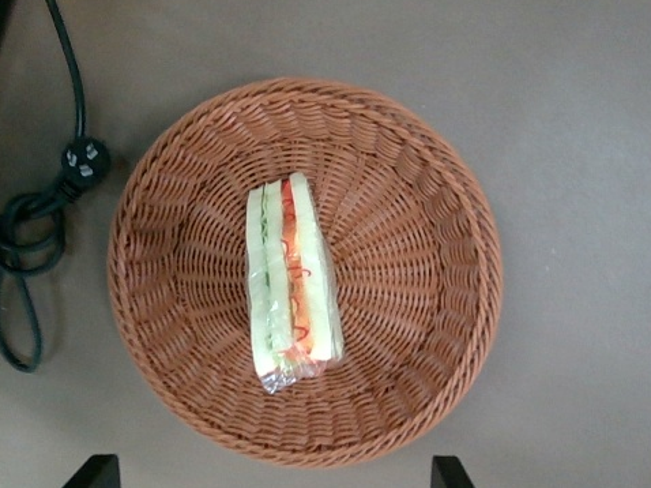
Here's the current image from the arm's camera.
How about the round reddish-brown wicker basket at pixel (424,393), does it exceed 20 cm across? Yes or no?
yes
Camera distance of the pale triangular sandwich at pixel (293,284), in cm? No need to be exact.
It's 35 cm away.
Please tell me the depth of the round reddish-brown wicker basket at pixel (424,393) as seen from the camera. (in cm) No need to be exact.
41 cm or so.
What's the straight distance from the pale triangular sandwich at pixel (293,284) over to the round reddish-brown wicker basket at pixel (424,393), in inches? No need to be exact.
They're about 6 in apart.
